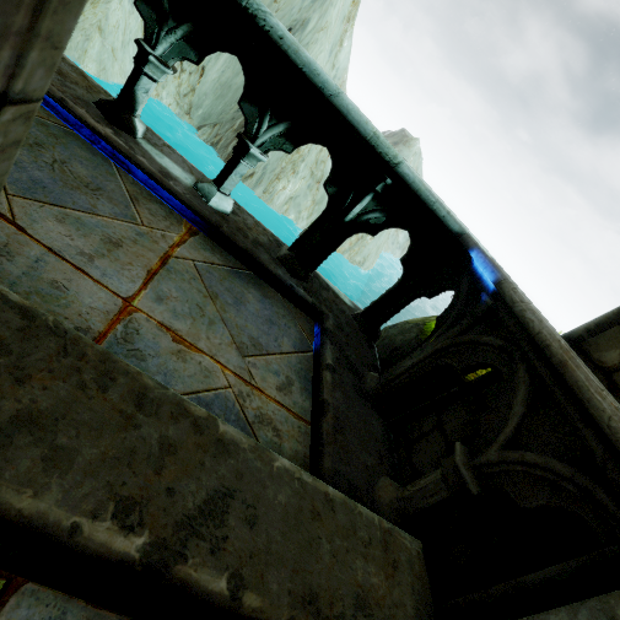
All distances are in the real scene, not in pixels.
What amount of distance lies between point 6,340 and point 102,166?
194cm

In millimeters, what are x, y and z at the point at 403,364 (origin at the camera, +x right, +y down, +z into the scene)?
(704, 419, 3005)

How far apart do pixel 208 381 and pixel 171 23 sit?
242 centimetres

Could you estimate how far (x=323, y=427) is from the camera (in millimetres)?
2386

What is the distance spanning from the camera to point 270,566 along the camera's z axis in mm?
1316

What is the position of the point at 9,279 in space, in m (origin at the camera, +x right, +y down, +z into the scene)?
(-1.29, -0.13, 1.64)

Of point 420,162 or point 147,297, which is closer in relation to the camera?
point 147,297

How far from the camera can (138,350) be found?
189 cm

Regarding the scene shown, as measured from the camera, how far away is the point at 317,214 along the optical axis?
2408 centimetres

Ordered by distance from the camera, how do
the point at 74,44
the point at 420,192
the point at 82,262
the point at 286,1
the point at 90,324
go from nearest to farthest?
the point at 90,324 → the point at 82,262 → the point at 420,192 → the point at 74,44 → the point at 286,1

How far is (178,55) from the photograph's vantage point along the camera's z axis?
9.17 ft

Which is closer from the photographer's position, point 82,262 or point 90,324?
point 90,324

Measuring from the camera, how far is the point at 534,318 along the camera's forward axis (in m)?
2.19

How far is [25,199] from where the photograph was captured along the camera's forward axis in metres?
2.00

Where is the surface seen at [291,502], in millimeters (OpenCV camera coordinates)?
(-78, 783, 1566)

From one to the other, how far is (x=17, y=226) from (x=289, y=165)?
70.2 ft

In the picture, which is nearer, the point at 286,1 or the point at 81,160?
the point at 81,160

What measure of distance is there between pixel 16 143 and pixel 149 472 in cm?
102

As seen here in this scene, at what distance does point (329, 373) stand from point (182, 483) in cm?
166

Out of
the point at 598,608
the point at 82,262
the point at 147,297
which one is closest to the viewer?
the point at 598,608

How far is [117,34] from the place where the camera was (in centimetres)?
1707

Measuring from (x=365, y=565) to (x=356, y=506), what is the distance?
0.25m

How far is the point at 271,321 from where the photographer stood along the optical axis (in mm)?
2987
